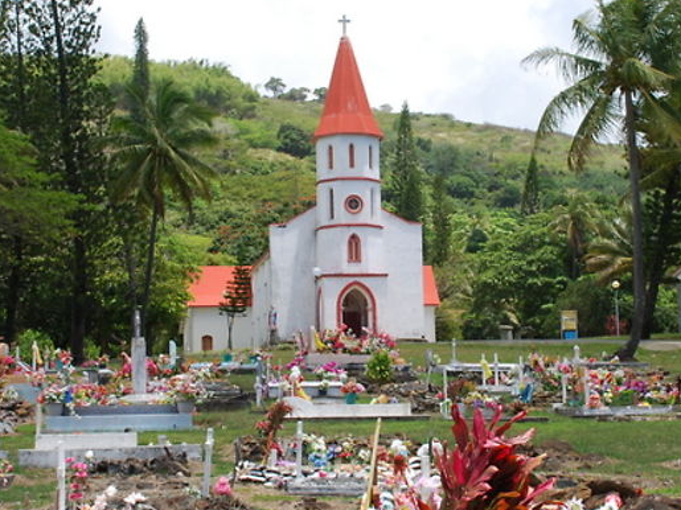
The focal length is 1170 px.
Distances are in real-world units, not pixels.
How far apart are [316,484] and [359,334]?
29.2 m

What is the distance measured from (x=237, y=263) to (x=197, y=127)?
1878 cm

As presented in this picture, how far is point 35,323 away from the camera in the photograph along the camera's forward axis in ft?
148

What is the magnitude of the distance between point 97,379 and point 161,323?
70.3 feet

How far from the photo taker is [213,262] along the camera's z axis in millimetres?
61403

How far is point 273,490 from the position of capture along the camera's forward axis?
13051 millimetres

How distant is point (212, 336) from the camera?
5051cm

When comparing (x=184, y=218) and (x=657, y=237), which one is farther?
(x=184, y=218)

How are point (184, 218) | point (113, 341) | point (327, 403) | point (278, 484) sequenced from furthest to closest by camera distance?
point (184, 218) > point (113, 341) > point (327, 403) > point (278, 484)

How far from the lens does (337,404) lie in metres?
21.7

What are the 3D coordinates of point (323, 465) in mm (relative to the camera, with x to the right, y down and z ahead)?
(-207, 2541, 14220)

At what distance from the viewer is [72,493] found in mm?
11375

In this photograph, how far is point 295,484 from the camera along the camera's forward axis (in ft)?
42.3

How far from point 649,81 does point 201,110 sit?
17342mm

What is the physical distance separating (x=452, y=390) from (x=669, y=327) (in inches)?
1316

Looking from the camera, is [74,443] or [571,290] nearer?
[74,443]

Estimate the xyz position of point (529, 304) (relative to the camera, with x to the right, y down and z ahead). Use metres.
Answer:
(8.62, 2.25, 53.46)

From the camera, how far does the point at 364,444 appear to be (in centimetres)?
1569

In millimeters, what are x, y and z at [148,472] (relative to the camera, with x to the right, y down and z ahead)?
(-2275, 2577, 13988)

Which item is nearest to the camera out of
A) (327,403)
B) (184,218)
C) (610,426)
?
(610,426)

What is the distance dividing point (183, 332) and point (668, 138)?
25.6m

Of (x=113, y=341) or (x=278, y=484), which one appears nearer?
(x=278, y=484)

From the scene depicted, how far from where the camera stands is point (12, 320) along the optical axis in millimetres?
38110
